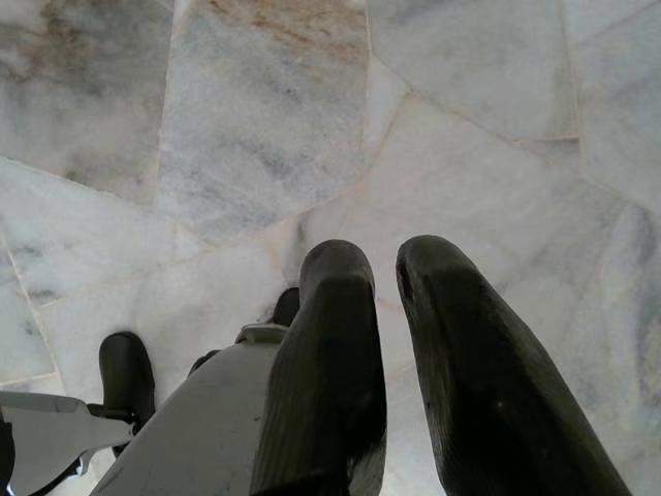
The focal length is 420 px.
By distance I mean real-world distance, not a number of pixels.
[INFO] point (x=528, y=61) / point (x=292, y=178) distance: 410 mm.
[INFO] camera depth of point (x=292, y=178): 632 mm.
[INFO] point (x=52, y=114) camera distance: 628 mm.
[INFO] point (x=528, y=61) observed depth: 645 mm.
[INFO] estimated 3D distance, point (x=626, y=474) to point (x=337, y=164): 643 mm.
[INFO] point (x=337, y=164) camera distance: 633 mm.
